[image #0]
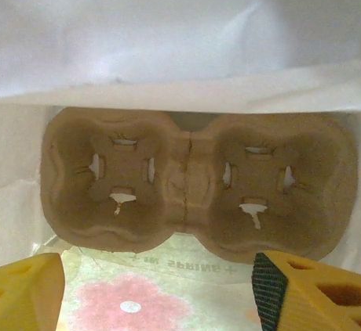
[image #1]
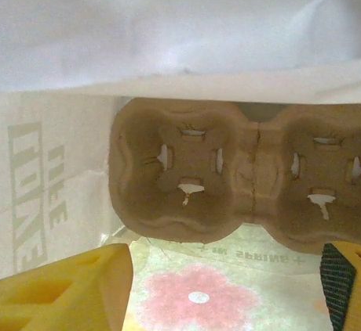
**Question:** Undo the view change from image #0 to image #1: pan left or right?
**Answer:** right

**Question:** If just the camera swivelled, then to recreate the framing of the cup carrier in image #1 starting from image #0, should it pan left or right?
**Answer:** left

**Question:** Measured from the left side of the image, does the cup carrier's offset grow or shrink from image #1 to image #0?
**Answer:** shrink

